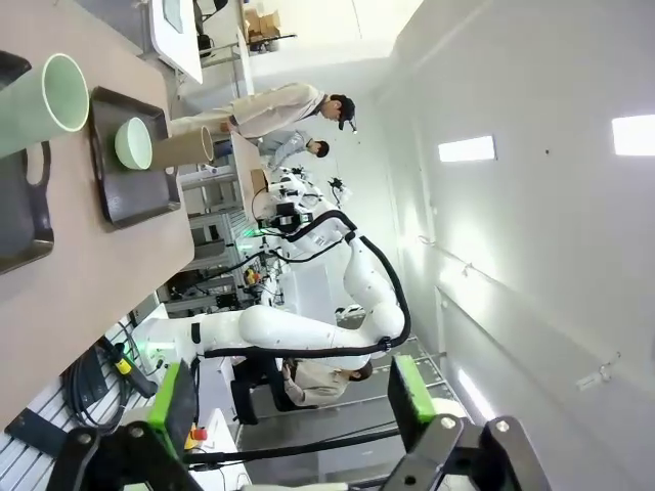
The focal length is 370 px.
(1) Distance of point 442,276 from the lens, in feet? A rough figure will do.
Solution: The distance between the lens and point 442,276 is 15 feet.
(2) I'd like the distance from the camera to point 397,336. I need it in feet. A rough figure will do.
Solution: The estimated depth of point 397,336 from the camera is 3 feet.
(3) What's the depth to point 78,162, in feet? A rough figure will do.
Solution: Point 78,162 appears at a camera distance of 2 feet.
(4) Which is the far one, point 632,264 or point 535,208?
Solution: Of the pair point 632,264 and point 535,208, the one farther out is point 535,208.
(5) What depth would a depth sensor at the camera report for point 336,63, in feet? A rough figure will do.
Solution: Judging by eye, point 336,63 is 15 feet from the camera.
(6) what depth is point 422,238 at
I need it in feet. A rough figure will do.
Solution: The camera sees point 422,238 at a depth of 17 feet.
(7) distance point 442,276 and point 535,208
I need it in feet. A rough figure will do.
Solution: Straight-line distance, point 442,276 to point 535,208: 7 feet.
